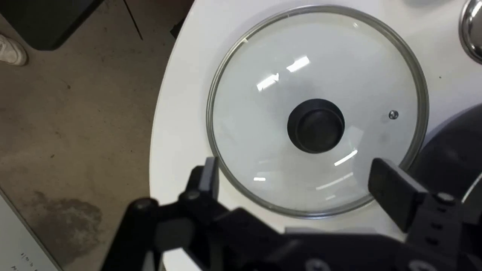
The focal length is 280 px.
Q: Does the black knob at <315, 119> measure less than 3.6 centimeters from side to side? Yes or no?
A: no
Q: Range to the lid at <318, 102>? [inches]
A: 10.9 inches from the camera.
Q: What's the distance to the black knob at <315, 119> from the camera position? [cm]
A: About 26.9 centimeters.
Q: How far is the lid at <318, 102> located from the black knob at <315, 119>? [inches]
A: My estimate is 0.8 inches.
